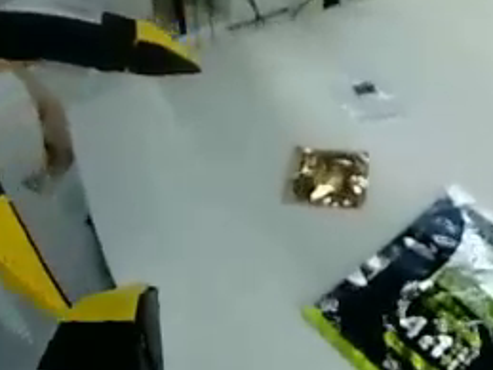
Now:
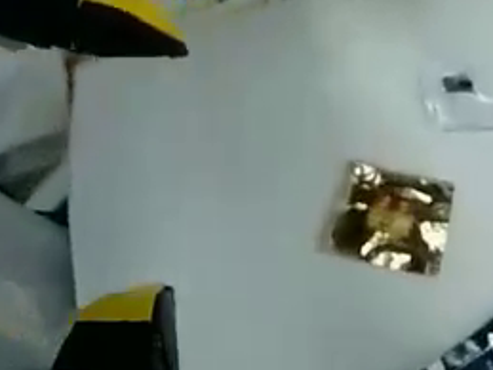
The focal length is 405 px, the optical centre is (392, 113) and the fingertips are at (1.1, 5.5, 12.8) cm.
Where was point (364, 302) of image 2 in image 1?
[315, 229]
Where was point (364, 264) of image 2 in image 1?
[312, 205]
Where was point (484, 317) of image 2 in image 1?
[400, 228]
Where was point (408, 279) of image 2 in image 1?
[343, 211]
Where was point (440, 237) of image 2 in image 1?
[362, 185]
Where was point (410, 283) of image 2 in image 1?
[345, 213]
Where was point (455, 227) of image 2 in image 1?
[373, 178]
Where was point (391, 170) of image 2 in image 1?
[323, 149]
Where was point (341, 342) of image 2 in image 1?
[306, 254]
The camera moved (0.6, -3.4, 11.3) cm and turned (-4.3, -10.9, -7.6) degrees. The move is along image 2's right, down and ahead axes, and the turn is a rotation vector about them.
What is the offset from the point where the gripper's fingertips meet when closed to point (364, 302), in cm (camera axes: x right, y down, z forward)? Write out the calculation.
Same point in image 1: (315, 229)
Lens distortion: too large to triangulate
Depth by eye ≈ 18.3 cm
Right of the camera ≈ -1.4 cm
Down from the camera ≈ 9.2 cm
From the fingertips = (right, down, depth) - fingertips = (-1.4, 9.2, 18.3) - (1.1, 5.5, 12.8) = (-2.5, 3.7, 5.5) cm
Between the fingers? no
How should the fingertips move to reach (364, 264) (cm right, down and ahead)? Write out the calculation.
Same point in image 1: (312, 205)
Lens distortion: small
Without the rotation = (312, 205) rotated by (4.3, 10.9, 7.6) degrees = (381, 166)
Shift in y = 166 - 264 = -98 px
Pixels from centre = 166 - 113 = 53 px
Depth = (focal length * move down - pixels from centre * move ahead) / shift = (405 * (-3.4) - 53 * 11.3) / (-98) = (-1377 - 598.9) / (-98) = -1975.9 / (-98) = 20.2 cm
Right of the camera ≈ -1.5 cm
Down from the camera ≈ 7.9 cm
From the fingertips = (right, down, depth) - fingertips = (-1.5, 7.9, 20.2) - (1.1, 5.5, 12.8) = (-2.6, 2.4, 7.4) cm
Between the fingers? no
